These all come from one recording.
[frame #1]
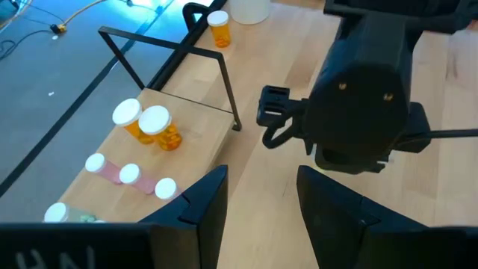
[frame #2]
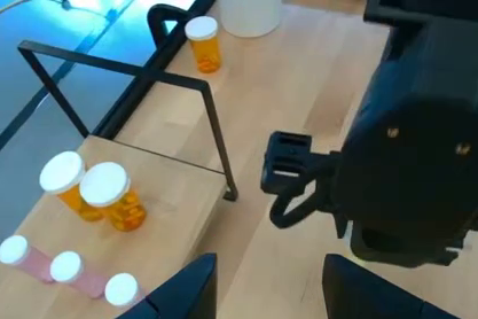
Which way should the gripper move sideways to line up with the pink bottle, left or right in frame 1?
left

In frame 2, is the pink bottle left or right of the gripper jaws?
left

